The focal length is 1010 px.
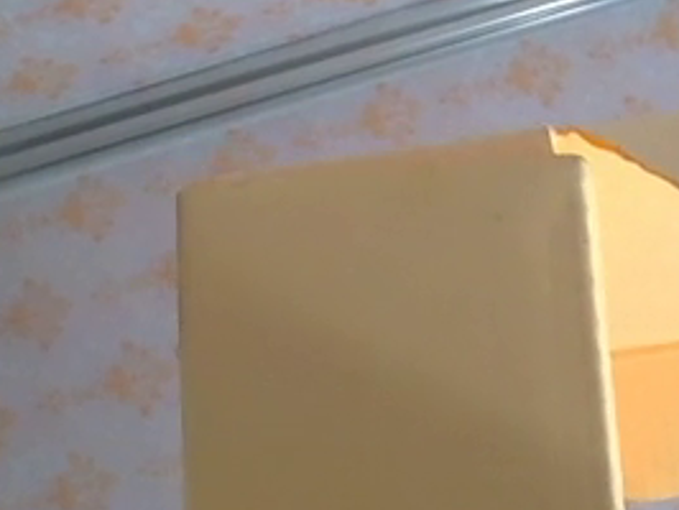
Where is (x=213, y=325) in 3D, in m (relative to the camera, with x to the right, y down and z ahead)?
(-0.012, 0.007, 0.099)

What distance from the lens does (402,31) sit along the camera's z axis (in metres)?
0.805

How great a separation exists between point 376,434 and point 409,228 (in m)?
0.020

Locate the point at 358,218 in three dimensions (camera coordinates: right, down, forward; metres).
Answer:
(0.002, -0.003, 0.099)

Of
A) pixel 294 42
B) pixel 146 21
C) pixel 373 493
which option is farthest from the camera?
pixel 294 42

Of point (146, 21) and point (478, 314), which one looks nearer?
point (478, 314)

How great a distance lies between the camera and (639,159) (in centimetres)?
10.1

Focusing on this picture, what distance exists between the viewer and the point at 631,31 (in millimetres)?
817

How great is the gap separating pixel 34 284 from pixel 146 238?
94 millimetres

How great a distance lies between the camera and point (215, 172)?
80.1 centimetres

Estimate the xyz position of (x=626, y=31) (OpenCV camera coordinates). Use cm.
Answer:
(22.9, -17.6, 81.7)

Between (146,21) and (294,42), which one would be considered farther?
(294,42)

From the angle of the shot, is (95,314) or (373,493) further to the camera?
(95,314)

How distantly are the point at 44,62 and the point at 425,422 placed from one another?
27.32 inches

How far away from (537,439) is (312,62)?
2.398 ft

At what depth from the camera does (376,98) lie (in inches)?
31.94

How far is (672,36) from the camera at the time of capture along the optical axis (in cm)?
81.3

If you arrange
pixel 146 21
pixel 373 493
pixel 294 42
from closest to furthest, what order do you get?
pixel 373 493, pixel 146 21, pixel 294 42

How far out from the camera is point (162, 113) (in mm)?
799

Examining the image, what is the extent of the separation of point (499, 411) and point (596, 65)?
760 millimetres

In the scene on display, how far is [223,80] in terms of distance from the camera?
2.630ft

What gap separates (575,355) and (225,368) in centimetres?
3.3

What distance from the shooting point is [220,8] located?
73.7 cm
